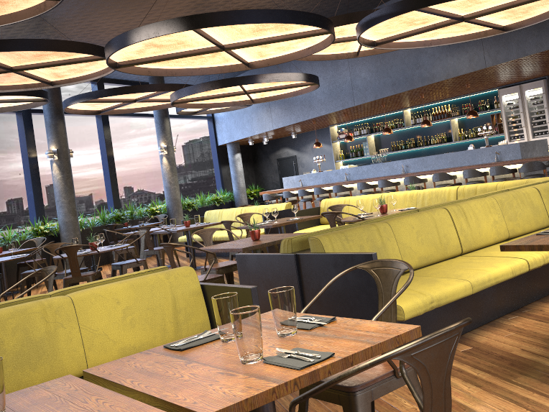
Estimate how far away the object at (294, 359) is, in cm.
212.5
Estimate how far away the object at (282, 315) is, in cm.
244.9
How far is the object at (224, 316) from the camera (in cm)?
249.7
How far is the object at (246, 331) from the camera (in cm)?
215.8
